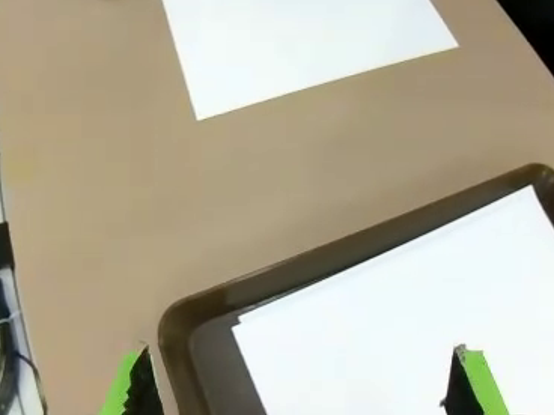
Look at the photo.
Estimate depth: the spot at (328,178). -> I'd estimate 20.0 inches.
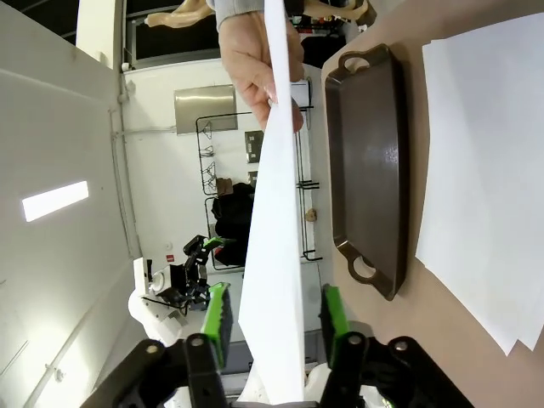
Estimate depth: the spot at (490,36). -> I'd estimate 8.1 inches.
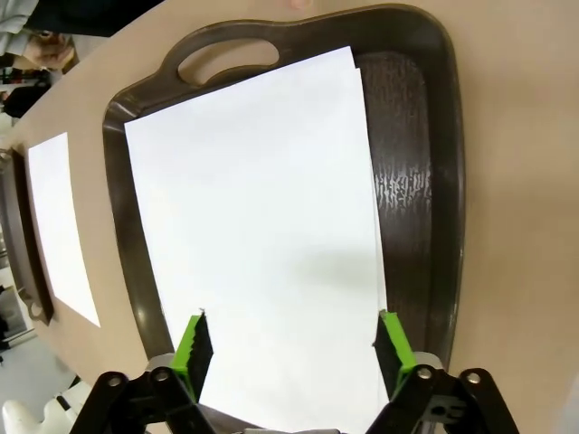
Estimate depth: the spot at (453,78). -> I'd estimate 5.0 inches.
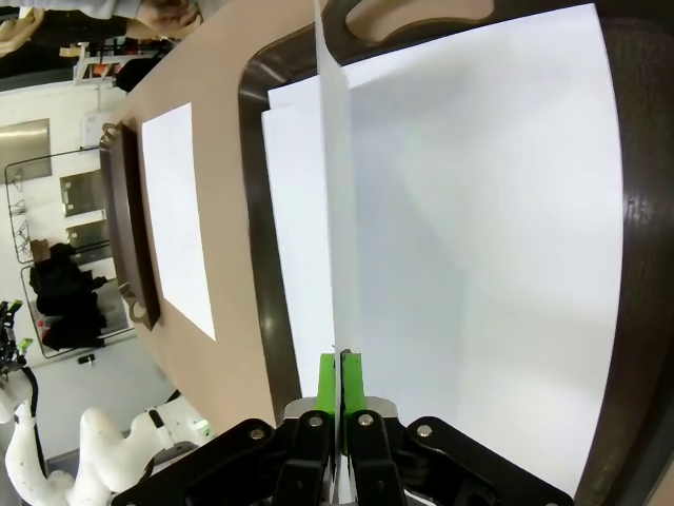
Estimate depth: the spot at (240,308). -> I'd estimate 15.5 inches.
